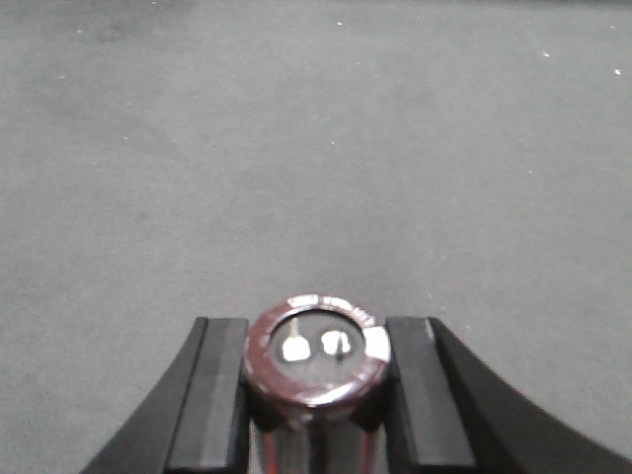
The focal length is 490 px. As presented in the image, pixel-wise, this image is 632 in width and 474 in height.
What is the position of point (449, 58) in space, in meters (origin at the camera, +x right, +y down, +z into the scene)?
(0.200, -0.243, 0.725)

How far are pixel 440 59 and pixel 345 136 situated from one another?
0.221m

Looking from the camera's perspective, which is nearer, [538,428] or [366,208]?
[538,428]

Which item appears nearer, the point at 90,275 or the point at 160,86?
the point at 90,275

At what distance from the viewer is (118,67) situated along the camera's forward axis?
28.43 inches

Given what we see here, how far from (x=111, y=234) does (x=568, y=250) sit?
48.1 cm

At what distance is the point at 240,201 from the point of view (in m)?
0.557

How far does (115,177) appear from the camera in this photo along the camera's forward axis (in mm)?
582

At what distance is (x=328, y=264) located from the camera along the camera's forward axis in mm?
502

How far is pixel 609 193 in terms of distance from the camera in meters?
0.554

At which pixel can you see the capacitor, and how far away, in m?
(316, 361), 0.097 m

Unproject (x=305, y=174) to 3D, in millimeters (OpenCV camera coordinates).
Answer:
(-11, -58, 584)

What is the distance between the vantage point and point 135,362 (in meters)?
0.438

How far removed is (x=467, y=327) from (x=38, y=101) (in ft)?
2.046

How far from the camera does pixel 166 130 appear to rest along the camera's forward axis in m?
0.634

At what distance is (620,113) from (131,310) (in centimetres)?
63.8

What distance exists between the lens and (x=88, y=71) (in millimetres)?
718
